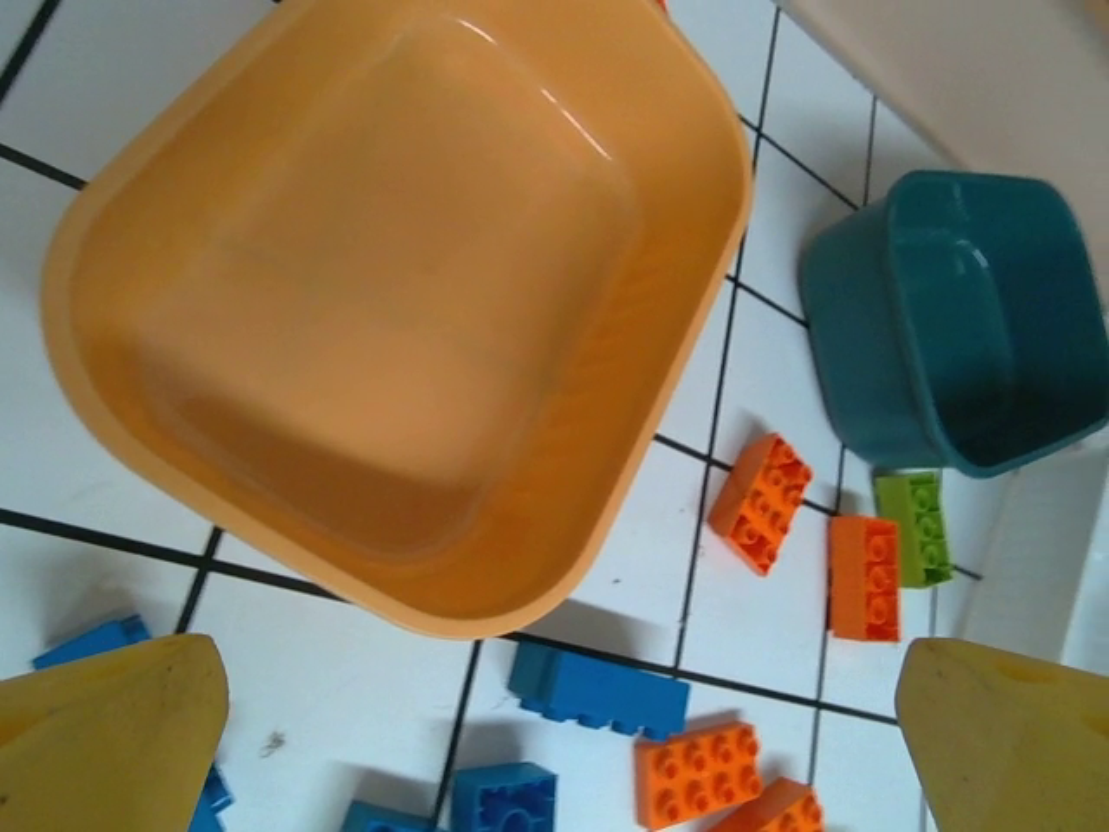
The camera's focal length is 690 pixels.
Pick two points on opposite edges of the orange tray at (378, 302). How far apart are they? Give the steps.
True size ≈ 16.8 cm
Opposite edges: (147, 130), (673, 384)
Size in the image = √((673 − 147)² + (384 − 130)²) = 584 px
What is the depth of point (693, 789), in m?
0.29
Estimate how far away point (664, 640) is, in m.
0.30
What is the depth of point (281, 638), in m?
0.22
